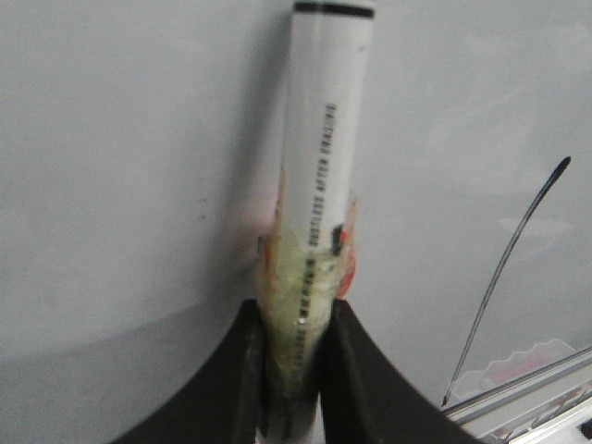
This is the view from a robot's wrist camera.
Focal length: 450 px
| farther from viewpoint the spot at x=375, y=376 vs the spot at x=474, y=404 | spot at x=474, y=404 |
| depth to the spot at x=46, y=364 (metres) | 0.111 |
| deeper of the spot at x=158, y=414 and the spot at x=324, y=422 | spot at x=324, y=422 |
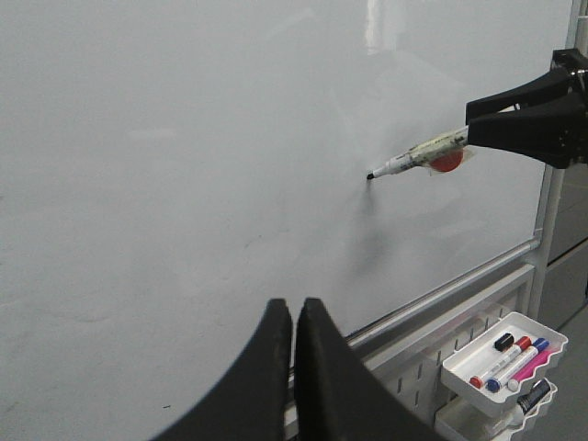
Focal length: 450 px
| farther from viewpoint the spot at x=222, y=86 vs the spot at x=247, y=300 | spot at x=247, y=300 |
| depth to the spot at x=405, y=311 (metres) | 0.499 |
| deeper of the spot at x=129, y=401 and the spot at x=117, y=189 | spot at x=129, y=401 |
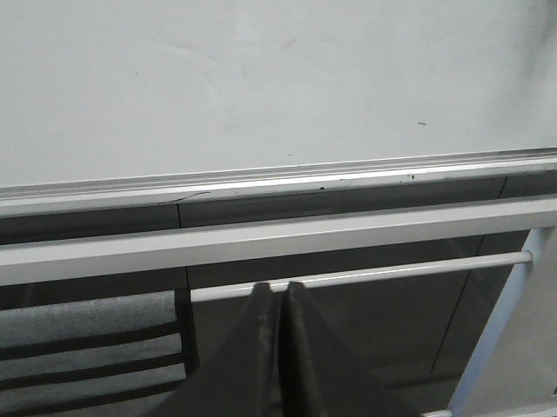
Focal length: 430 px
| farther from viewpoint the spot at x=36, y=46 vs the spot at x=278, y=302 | spot at x=36, y=46 |
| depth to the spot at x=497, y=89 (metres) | 0.269 |
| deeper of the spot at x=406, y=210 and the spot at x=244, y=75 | spot at x=406, y=210 |
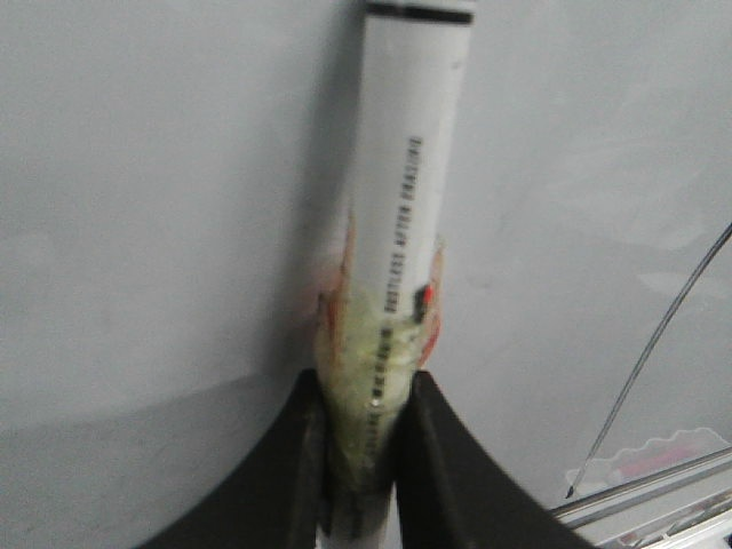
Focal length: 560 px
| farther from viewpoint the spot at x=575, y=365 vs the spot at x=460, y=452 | spot at x=575, y=365 |
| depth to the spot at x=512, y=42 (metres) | 0.101 |
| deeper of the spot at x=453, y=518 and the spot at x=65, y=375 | spot at x=65, y=375 |
